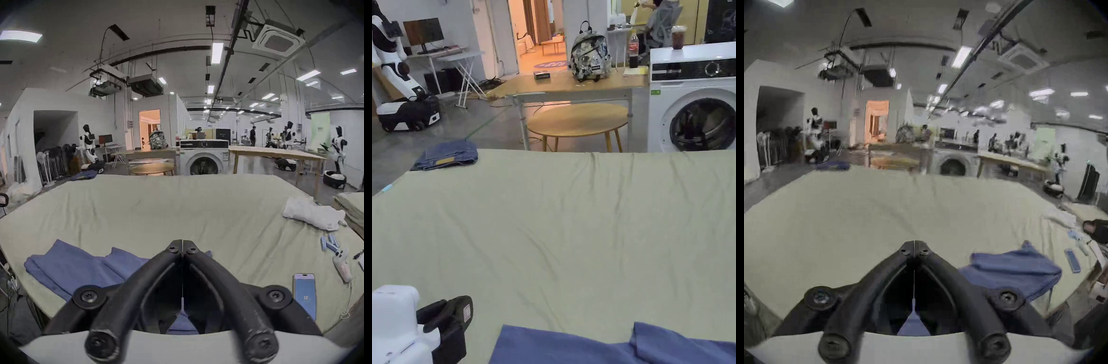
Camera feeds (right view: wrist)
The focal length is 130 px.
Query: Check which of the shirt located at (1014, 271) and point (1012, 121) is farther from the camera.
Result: Point (1012, 121).
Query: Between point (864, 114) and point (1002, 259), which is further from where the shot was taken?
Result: Point (864, 114).
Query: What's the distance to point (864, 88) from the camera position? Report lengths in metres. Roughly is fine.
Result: ~5.1 m.
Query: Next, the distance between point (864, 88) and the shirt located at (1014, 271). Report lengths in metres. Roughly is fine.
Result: ~7.6 m.
